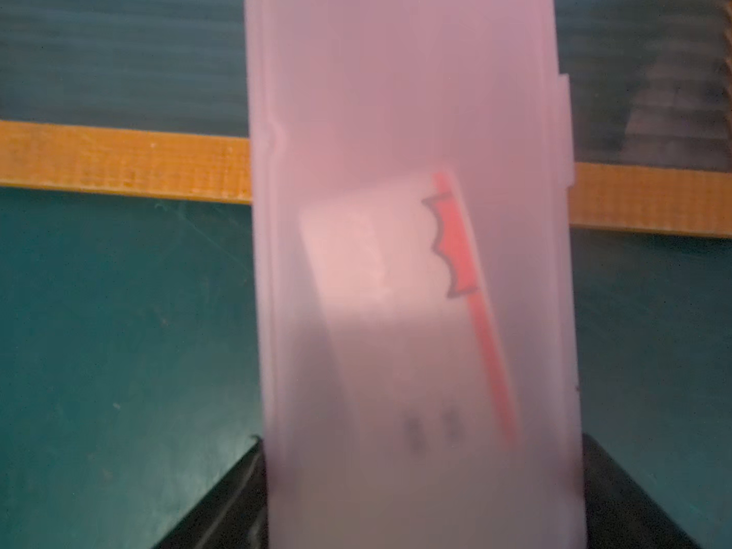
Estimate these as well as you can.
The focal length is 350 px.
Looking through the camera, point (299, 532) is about 66 mm away.
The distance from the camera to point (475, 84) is 85 mm.
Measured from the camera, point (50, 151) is 133 mm away.
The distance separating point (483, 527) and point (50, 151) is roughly 172 mm.
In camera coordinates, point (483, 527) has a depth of 75 mm.
